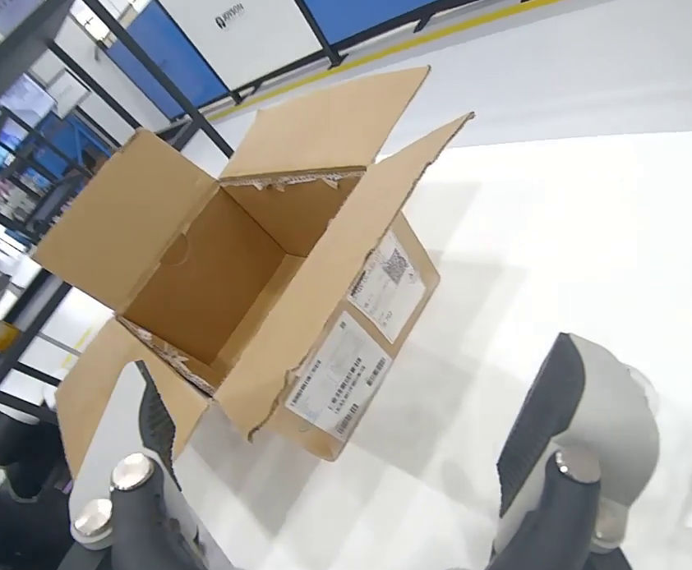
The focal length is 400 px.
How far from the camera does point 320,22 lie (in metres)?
2.970

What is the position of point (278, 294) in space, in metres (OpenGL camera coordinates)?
(-0.104, -0.024, -0.609)

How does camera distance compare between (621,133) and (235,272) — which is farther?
(621,133)

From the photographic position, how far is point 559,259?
0.373 metres

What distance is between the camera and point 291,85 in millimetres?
3365

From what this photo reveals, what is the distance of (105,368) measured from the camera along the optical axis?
413mm

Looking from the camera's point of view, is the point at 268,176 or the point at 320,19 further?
the point at 320,19

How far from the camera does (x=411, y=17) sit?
2.577 meters

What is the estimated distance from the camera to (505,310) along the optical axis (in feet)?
1.233

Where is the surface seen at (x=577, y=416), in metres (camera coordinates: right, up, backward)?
(0.046, -0.027, -0.074)

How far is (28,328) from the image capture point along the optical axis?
812 millimetres

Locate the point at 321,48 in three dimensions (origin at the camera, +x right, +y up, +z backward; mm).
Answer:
(-188, 1752, -3116)

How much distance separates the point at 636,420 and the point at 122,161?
1.986 ft

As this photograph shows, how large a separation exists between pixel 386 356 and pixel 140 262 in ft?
1.130

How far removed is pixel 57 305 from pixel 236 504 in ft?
2.157

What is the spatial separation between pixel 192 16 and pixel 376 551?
420.5 centimetres

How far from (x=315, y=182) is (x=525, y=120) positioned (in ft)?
4.751

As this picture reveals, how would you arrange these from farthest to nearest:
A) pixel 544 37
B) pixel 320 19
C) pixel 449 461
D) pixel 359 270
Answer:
pixel 320 19 > pixel 544 37 > pixel 449 461 > pixel 359 270

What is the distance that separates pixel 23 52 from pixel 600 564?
3.840 ft

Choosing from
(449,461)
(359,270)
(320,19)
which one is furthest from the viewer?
(320,19)

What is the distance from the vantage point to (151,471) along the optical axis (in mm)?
76

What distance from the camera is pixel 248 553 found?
384 mm

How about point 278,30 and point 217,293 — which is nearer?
point 217,293
